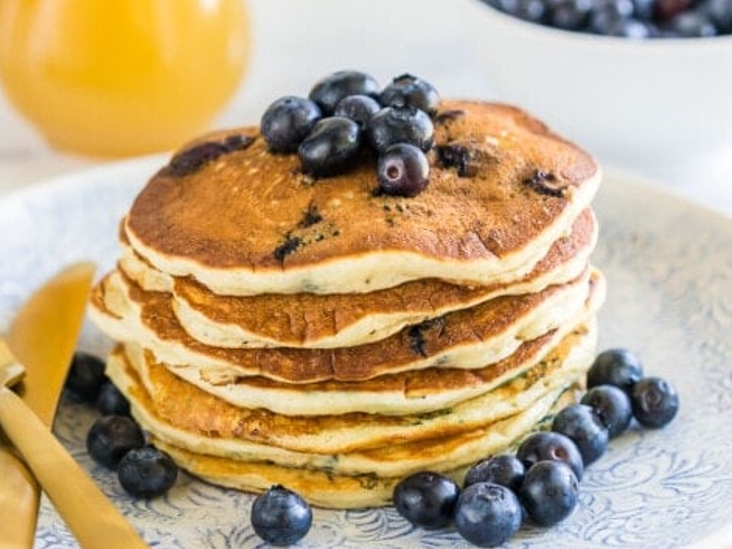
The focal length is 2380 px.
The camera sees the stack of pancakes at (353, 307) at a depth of 54.0 cm.
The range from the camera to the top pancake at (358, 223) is 54.4 cm.
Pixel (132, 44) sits 71.3 cm from the camera.
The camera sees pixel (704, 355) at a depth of 60.9 cm.
